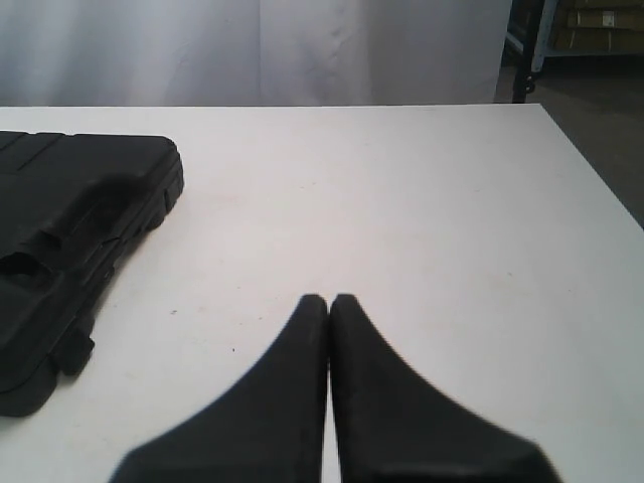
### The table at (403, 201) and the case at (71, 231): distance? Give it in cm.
28.6 cm or so.

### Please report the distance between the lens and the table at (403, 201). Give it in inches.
About 18.8 in.

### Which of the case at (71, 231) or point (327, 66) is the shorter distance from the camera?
The case at (71, 231), I think.

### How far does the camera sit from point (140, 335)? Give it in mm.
Maybe 346 mm.

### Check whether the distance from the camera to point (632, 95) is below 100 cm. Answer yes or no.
no

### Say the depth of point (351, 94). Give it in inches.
Looks like 32.0 in.

